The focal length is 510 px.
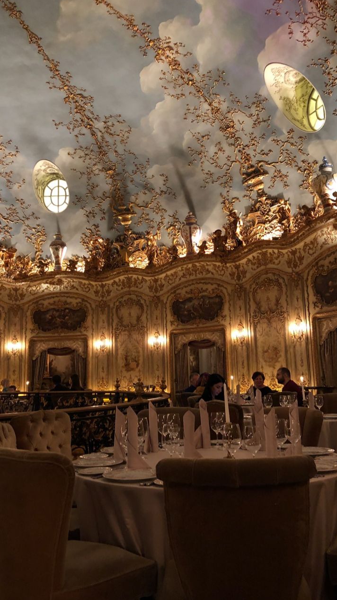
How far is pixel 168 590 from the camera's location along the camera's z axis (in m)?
2.25

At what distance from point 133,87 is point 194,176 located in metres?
2.98

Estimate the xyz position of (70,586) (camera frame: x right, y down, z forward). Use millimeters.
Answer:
(-429, 1253, 2253)

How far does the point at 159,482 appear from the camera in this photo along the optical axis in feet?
8.96

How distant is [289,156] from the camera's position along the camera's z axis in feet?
40.7

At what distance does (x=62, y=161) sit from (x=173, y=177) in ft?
11.2

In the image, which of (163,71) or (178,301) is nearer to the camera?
(163,71)

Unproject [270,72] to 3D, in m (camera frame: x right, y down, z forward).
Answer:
(2.21, -4.89, 11.09)

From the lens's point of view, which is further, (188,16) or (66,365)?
(66,365)

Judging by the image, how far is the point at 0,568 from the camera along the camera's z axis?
227cm

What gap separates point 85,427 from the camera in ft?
18.5

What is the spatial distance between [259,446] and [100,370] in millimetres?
13288

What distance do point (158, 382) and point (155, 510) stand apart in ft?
40.4

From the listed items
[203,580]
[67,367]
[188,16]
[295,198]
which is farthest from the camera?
[67,367]

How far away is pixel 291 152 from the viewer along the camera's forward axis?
40.5 ft

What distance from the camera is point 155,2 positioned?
7.19ft

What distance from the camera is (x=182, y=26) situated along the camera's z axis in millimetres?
9764

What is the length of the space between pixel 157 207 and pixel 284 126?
4594 millimetres

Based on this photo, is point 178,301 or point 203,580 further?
point 178,301

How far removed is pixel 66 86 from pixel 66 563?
1221 cm

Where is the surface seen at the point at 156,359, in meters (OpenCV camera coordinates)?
(-0.35, 1.73, 15.06)

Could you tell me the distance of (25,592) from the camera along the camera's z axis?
7.21 feet

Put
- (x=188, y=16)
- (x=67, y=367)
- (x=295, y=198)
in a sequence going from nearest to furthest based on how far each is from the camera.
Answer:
(x=188, y=16) → (x=295, y=198) → (x=67, y=367)
